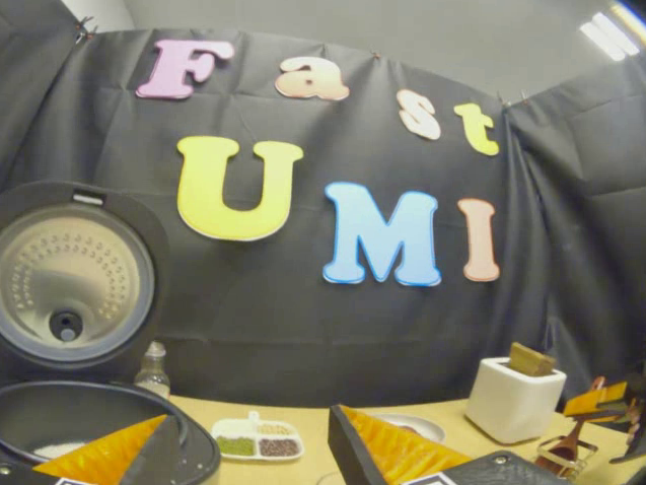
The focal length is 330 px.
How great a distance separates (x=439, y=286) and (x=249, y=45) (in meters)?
1.168

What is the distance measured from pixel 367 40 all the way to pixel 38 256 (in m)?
1.839

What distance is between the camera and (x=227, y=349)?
763mm

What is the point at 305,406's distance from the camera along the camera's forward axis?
0.803 meters

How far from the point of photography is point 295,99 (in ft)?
3.155

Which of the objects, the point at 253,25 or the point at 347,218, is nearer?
the point at 347,218

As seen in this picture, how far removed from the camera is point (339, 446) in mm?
119

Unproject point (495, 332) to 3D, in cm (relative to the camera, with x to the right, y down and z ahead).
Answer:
(66.8, 35.9, 105.3)

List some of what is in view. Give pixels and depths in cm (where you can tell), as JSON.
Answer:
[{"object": "wire chopstick holder", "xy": [564, 457]}, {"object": "rice cooker", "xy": [89, 429], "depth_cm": 25.1}]

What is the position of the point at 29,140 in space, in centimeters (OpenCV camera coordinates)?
(-84.8, -37.8, 62.5)

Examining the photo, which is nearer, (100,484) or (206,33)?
(100,484)

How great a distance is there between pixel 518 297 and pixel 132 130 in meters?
1.506

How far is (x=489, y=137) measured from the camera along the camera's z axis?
47.41 inches

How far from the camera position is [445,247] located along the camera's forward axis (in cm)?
101.2

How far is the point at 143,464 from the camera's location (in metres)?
0.077

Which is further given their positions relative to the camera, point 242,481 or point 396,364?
point 396,364

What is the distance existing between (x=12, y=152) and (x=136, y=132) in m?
0.396

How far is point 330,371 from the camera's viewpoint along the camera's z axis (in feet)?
2.757
